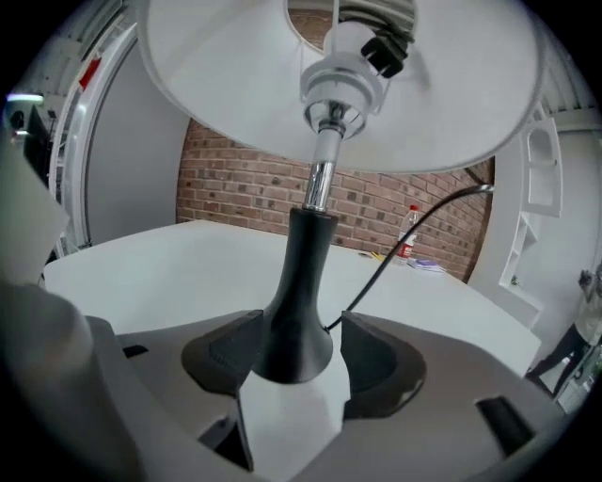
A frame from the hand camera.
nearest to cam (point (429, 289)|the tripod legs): Tripod legs not found
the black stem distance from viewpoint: 94 millimeters
